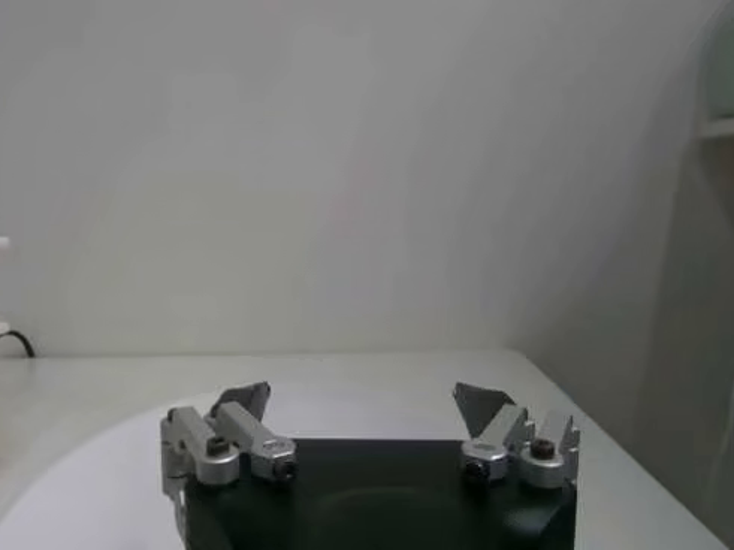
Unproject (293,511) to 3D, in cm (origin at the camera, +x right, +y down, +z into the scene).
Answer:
(-1.9, 6.2, 12.6)

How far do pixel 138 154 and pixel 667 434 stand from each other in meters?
0.82

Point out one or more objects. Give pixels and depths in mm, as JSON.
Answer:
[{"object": "plate", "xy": [96, 473], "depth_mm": 345}]

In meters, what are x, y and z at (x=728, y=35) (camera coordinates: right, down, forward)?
(0.414, -0.275, 0.583)

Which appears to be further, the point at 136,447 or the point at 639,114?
the point at 639,114

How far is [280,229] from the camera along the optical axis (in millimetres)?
619

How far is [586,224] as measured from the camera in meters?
0.65

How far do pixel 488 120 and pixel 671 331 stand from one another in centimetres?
38.8

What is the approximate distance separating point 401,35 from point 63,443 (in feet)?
1.83

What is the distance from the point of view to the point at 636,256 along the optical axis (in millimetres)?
662

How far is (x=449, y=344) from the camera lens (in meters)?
0.67

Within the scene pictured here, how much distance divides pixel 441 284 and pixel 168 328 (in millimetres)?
368

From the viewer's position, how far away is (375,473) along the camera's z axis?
0.15 m

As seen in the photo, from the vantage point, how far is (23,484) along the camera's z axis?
0.37 metres

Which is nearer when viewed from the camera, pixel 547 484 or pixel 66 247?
pixel 547 484

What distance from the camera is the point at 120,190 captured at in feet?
1.95

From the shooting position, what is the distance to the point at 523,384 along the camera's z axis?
556 millimetres
